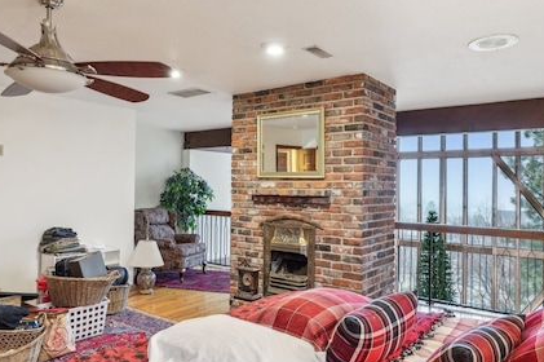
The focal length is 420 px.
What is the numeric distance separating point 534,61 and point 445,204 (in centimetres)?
445

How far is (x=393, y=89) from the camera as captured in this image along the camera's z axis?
397cm

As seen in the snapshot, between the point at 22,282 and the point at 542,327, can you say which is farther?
the point at 22,282

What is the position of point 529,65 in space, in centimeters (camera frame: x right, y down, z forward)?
(196, -88, 314)

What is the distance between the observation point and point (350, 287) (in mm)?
3603

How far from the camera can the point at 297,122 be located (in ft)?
13.1

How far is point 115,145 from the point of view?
524 centimetres

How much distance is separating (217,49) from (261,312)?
74.4 inches

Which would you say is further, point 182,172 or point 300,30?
point 182,172

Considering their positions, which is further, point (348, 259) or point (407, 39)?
point (348, 259)

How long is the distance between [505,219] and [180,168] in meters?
5.55

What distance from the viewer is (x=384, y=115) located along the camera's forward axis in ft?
12.7

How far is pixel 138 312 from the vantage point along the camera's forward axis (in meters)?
4.41

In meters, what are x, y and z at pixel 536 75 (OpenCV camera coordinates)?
(2.19, -0.87, 3.42)

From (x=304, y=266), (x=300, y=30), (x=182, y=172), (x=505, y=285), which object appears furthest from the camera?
(x=182, y=172)

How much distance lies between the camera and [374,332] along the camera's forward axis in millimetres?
1589

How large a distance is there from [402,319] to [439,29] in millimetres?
1714

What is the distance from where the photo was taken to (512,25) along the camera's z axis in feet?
7.86

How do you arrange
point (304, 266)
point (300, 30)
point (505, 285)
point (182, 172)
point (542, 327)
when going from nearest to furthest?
point (542, 327)
point (300, 30)
point (304, 266)
point (505, 285)
point (182, 172)

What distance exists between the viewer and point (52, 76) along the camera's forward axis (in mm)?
2118

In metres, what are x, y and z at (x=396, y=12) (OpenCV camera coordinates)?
(0.67, -0.91, 2.26)

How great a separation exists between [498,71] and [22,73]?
3277 mm

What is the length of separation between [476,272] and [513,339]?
4.73 meters
